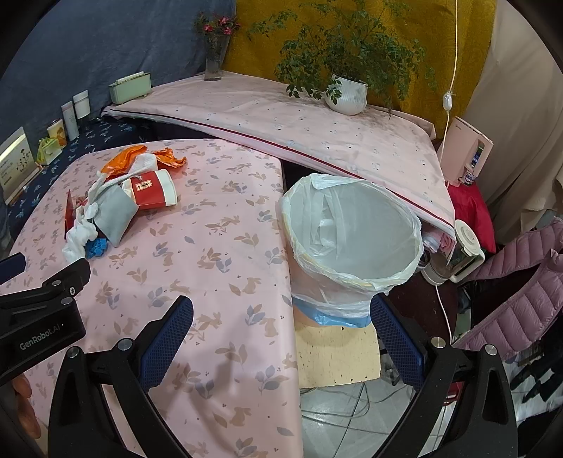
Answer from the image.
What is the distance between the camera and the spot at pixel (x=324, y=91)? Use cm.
65.6
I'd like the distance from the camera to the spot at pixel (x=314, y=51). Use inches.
22.3
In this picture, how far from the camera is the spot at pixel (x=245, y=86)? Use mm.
817
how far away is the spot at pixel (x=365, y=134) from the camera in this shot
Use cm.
57.7
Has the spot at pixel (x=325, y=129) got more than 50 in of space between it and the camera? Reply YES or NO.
NO
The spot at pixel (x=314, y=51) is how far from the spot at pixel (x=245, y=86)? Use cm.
38.0
